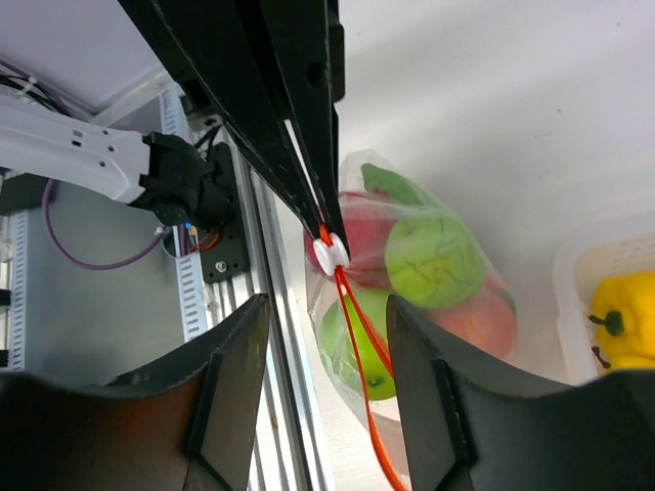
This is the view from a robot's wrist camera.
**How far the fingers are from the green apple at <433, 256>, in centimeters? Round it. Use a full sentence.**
The green apple at <433, 256> lies roughly 14 cm from the fingertips.

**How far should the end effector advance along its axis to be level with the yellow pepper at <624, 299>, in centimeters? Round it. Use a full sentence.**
For the fingertips to be even with the yellow pepper at <624, 299>, the arm must advance 8 cm.

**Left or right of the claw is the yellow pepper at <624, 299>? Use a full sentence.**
The yellow pepper at <624, 299> lies to the gripper's right.

